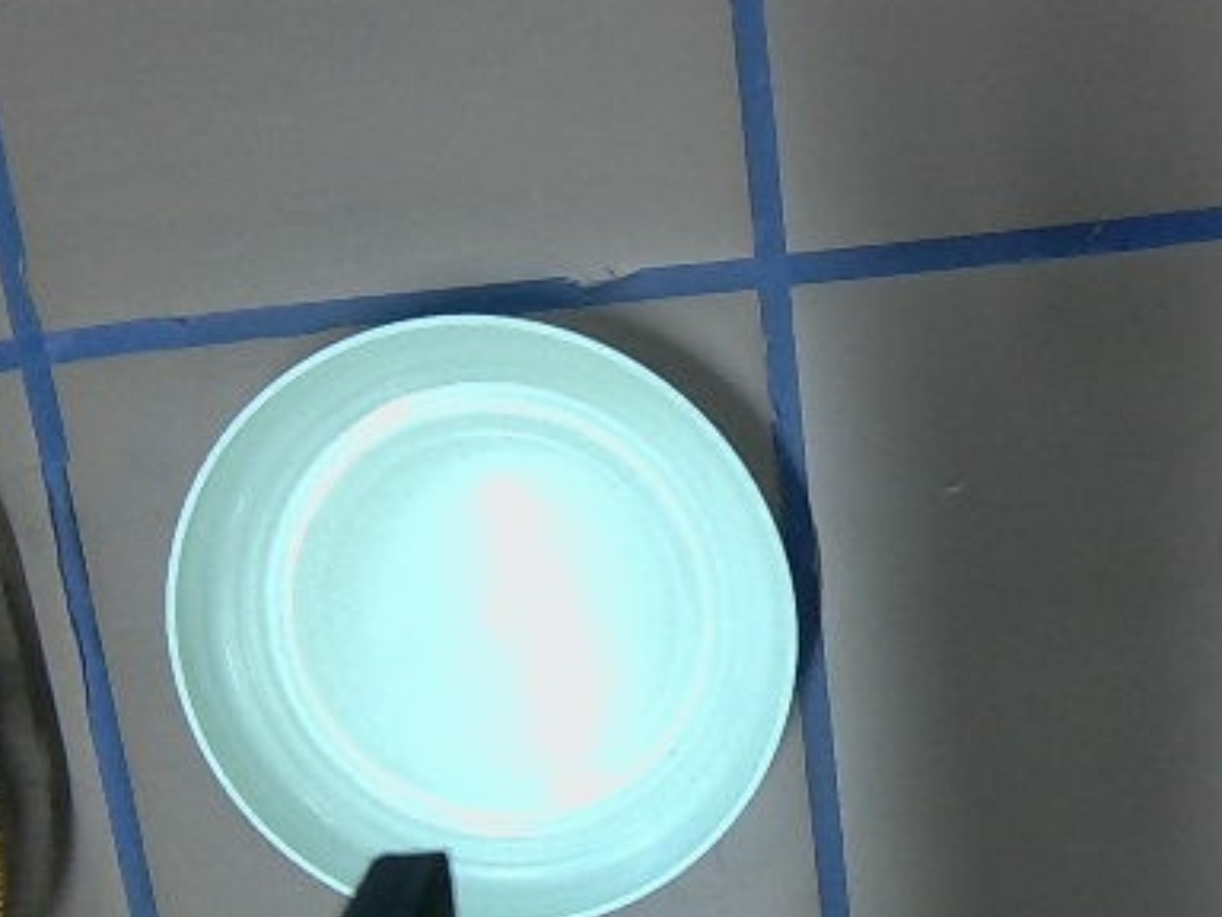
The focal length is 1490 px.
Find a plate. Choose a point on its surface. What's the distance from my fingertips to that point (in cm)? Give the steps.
Where the fingertips would meet: at (898, 894), depth: about 15.9 cm
Plate: at (482, 600), depth: about 47.4 cm
Ahead = object depth - fingertip depth = 47.4 - 15.9 = 31.5 cm
Right of the fingertips: about -11.0 cm
Down from the fingertips: about -1.7 cm
Total distance = sqrt(ahead^2 + right^2 + down^2) = sqrt(31.5^2 + (-11.0)^2 + (-1.7)^2) = 33.4 cm
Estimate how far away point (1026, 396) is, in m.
0.458
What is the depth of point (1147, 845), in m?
0.490
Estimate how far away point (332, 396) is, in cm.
45.0
